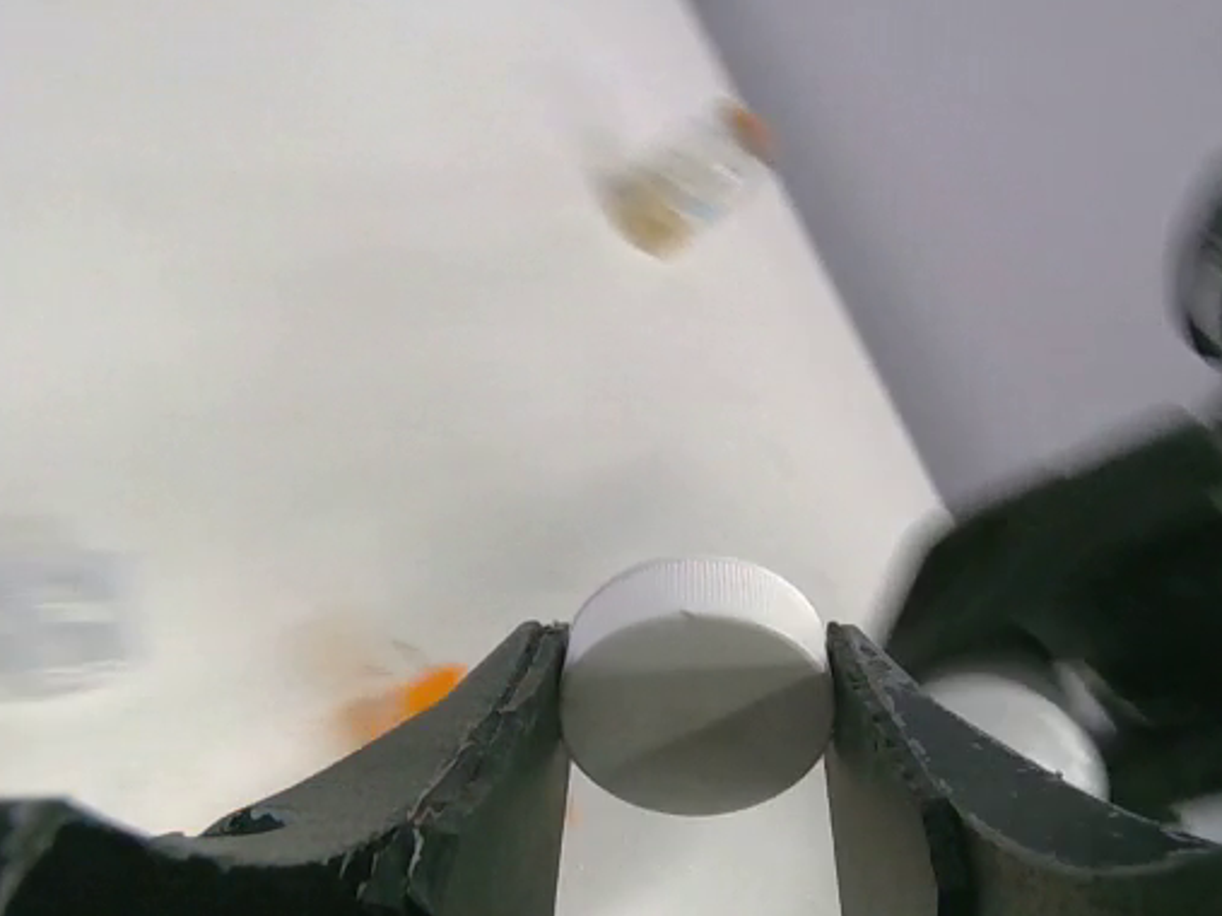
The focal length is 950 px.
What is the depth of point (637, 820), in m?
0.426
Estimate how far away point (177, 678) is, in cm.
31.2
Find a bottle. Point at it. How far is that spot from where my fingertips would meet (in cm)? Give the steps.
Where the fingertips would meet: pixel (700, 642), depth: about 14.9 cm
Bottle: pixel (695, 179), depth: about 54.8 cm
Ahead = object depth - fingertip depth = 54.8 - 14.9 = 39.9 cm
Right of the fingertips: about -0.3 cm
Down from the fingertips: about -22.0 cm
Total distance = sqrt(ahead^2 + right^2 + down^2) = sqrt(39.9^2 + (-0.3)^2 + (-22.0)^2) = 45.6 cm
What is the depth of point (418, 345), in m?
0.435
